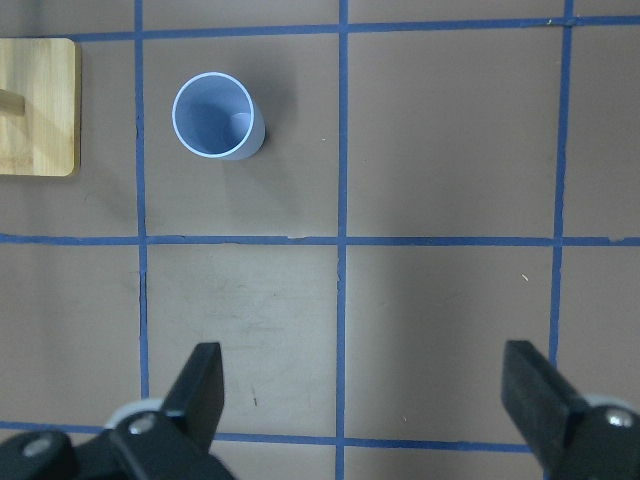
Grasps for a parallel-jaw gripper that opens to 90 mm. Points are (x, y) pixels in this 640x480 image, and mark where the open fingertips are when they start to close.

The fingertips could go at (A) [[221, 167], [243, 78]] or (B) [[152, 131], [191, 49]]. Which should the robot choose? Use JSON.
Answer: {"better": "A", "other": "misses"}

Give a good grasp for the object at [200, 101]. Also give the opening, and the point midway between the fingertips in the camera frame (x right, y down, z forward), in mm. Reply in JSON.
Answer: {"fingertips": [[200, 160], [244, 80]], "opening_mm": 90, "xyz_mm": [-105, -116, 464]}

